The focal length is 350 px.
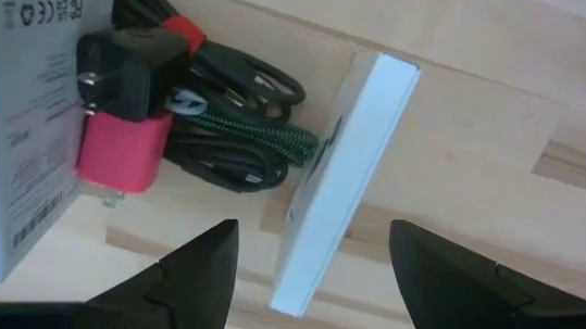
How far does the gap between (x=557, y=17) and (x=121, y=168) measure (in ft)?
0.787

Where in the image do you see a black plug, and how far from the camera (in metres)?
(128, 54), 0.136 metres

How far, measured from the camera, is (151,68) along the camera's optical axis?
0.454 ft

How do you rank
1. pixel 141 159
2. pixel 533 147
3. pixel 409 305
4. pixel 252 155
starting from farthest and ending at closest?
1. pixel 533 147
2. pixel 252 155
3. pixel 141 159
4. pixel 409 305

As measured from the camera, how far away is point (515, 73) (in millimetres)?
205

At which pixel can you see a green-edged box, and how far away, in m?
[8, 115], 0.107 m

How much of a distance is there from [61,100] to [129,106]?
0.081 feet

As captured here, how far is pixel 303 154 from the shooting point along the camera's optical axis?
0.205 metres

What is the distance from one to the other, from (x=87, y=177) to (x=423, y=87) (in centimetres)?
18.6

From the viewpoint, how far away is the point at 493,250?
244mm

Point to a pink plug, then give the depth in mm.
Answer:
(124,152), 161 mm

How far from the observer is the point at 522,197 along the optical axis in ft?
0.757

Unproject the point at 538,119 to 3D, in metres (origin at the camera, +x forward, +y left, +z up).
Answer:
(0.214, -0.146, 0.026)

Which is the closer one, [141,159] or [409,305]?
[409,305]

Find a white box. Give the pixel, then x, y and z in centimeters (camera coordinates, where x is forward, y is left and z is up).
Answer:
(346, 180), at (13.4, -2.0, -0.6)

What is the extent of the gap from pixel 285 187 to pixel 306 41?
8.9 centimetres

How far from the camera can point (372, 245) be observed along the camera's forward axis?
0.243 meters

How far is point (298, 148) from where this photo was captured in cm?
20.2

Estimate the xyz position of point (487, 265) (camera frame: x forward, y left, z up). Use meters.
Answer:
(0.075, -0.041, -0.022)

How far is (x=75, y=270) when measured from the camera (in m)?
0.253

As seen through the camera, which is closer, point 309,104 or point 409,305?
point 409,305
